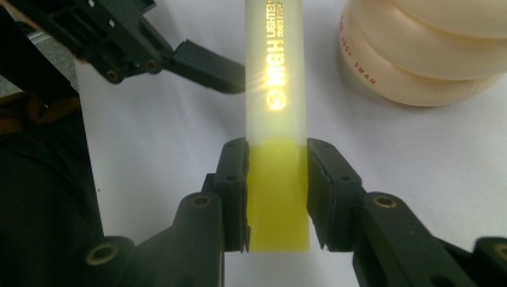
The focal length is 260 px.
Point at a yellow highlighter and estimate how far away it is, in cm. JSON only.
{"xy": [276, 181], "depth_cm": 8.1}
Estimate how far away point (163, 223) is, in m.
0.169
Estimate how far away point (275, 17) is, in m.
0.088
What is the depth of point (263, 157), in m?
0.082
